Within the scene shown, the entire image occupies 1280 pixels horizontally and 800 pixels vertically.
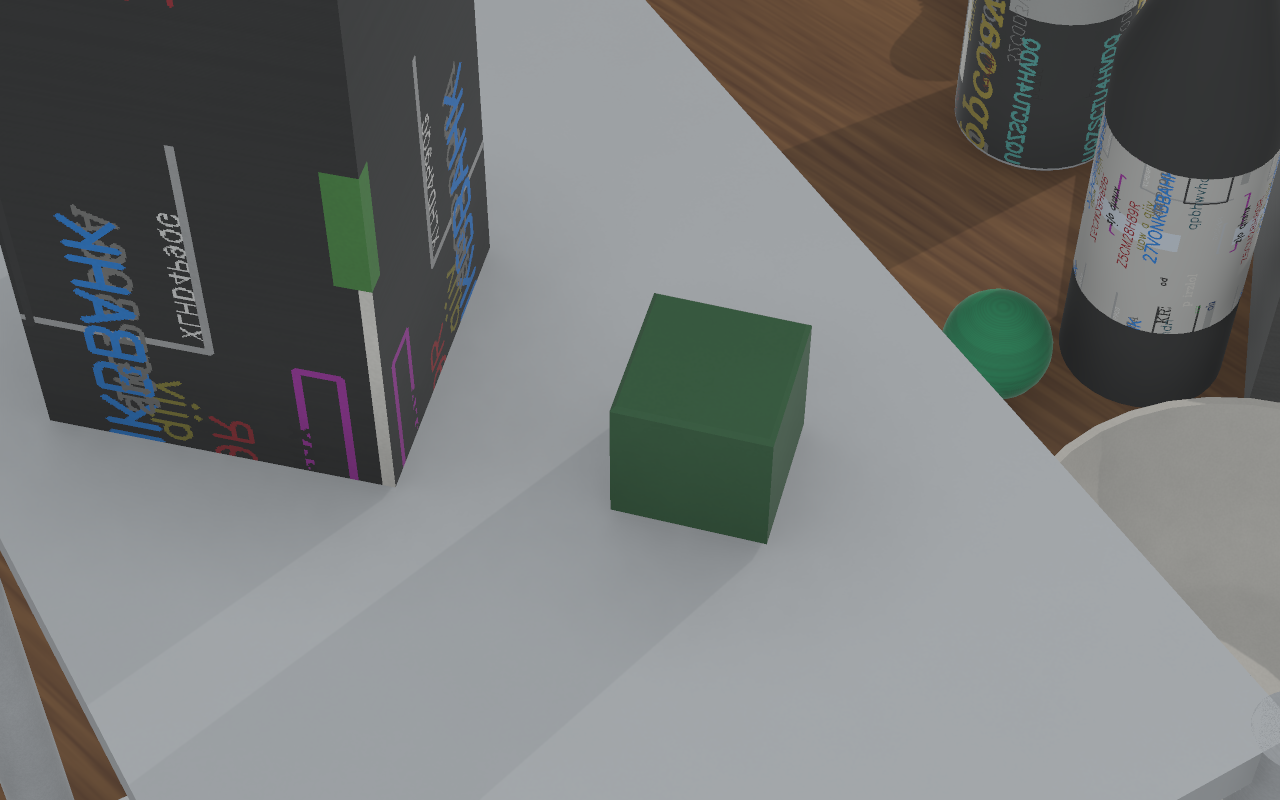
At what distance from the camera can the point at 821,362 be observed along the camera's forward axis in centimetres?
52.0

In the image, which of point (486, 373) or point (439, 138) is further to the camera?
point (486, 373)

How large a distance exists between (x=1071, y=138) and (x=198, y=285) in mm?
544

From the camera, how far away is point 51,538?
48.9 cm

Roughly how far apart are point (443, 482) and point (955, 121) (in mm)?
520

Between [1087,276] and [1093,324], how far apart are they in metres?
0.02

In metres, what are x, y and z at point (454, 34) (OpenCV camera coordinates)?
(-0.036, -0.072, 0.477)

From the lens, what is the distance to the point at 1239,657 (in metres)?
0.80

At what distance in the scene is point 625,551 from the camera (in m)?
0.49

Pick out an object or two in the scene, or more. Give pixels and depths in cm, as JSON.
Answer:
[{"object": "block", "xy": [708, 417], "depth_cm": 46.7}]

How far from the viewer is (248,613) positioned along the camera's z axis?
0.48m

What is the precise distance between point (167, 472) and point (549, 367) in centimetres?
8.3

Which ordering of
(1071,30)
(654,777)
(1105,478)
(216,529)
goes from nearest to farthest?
(654,777) < (216,529) < (1105,478) < (1071,30)

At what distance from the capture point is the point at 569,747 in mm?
457

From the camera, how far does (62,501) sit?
495mm

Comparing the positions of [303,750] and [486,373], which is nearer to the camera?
[303,750]

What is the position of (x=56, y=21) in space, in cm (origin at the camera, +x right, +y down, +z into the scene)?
(-10.1, -6.5, 41.8)

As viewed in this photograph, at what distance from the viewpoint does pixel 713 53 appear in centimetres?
100.0
